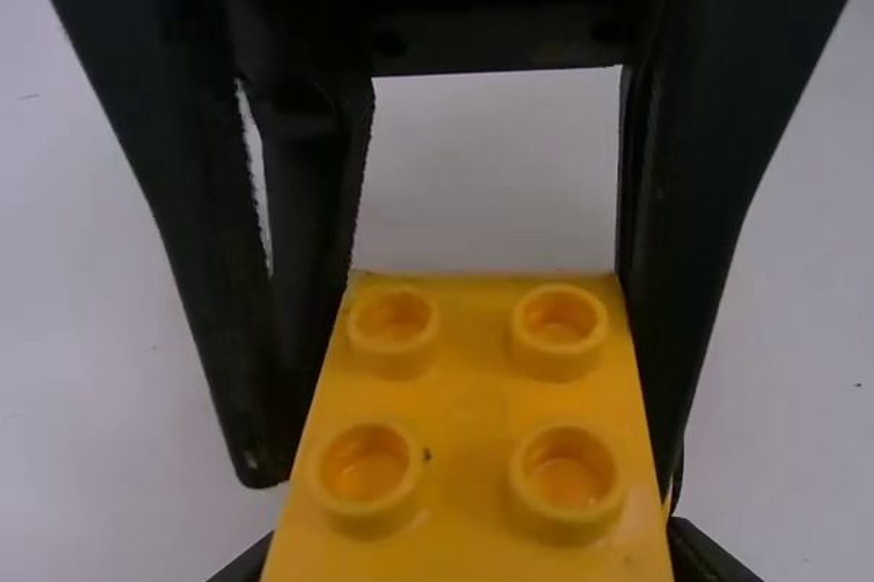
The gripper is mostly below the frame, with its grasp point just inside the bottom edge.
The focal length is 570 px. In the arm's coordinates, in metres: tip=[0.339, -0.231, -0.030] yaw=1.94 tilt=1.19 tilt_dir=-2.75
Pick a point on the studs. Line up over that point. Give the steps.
Studs: pixel (567, 475)
Going straight down, the gripper lands at: (479, 555)
Gap right in the picture: about 0.013 m
Gap up in the picture: about -0.006 m, ignoring height (the point only appears above the landing spot because of the viewpoint)
Picture right, in the arm's axes = (cos(yaw), sin(yaw)) = (cos(1.94), sin(1.94)) = (-0.361, 0.933)
Picture up, in the arm's axes = (-sin(yaw), cos(yaw)) = (-0.933, -0.361)
Move = gap right * picture right + gap up * picture up = 0.013 * (-0.361, 0.933) + (-0.006) * (-0.933, -0.361) = (0.001, 0.014) m
Target = tip + move = (0.339, -0.231) + (0.001, 0.014) = (0.340, -0.217) m
Distance to move = sqrt(0.001^2 + 0.014^2) = 0.014 m
Lined up already (within 0.02 m)? 0.014 < 0.02, so yes
